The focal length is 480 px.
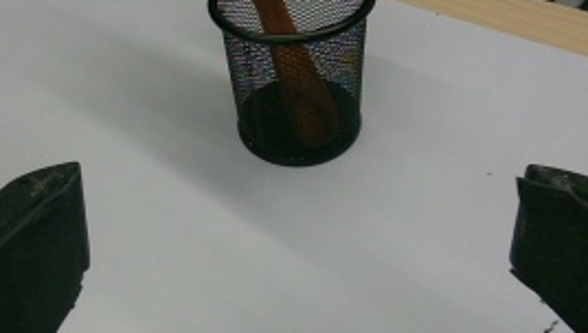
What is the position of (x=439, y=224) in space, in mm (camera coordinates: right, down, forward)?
(79, 32, 269)

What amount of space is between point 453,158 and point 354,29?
10.9cm

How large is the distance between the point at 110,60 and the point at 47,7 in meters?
0.128

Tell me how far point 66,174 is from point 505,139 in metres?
0.287

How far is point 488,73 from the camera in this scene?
1.145 ft

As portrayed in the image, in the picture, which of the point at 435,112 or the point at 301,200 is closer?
the point at 301,200

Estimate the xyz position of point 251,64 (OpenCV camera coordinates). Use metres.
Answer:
(-0.023, -0.053, 0.246)

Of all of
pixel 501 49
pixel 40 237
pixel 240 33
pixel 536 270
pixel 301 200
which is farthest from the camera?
pixel 501 49

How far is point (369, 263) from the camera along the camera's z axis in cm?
25.5

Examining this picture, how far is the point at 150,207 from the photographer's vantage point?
11.23 inches

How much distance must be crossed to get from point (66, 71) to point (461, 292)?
1.090 feet

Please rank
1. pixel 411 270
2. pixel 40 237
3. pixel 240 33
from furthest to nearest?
1. pixel 411 270
2. pixel 240 33
3. pixel 40 237

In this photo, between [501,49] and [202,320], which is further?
[501,49]

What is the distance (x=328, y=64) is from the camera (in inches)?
9.73

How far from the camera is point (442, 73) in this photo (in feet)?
1.155

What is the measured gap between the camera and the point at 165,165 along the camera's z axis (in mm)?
307

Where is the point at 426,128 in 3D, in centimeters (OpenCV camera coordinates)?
(8.5, -2.5, 31.7)

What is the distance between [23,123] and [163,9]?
0.167 meters

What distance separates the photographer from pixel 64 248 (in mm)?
74

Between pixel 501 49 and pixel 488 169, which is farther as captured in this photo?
pixel 501 49

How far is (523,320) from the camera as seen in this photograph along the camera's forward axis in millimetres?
233

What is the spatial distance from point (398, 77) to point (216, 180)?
6.06 inches

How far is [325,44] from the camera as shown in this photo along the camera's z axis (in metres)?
0.234
